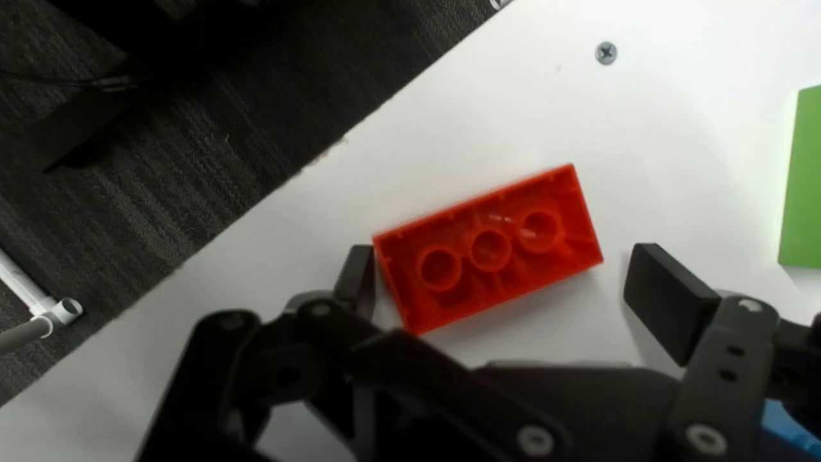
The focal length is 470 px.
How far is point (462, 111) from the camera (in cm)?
15.9
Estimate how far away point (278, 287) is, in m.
0.156
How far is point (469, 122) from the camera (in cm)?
15.9
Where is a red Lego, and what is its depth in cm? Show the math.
Pixel: (494, 248)
Edge pixels: (389, 288), (587, 213)
Size in the image = √((587 - 389)² + (288 - 213)²) = 212 px
Real size ≈ 6.8 cm
Distance = focal length × real size / size in the image = 470 × 6.8 / 212 = 15.1 cm
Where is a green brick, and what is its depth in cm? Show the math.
Pixel: (799, 254)
Edge pixels: (799, 92), (799, 265)
Size in the image = 265 - 92 = 173 px
Real size ≈ 6.4 cm
Distance = focal length × real size / size in the image = 470 × 6.4 / 173 = 17.4 cm
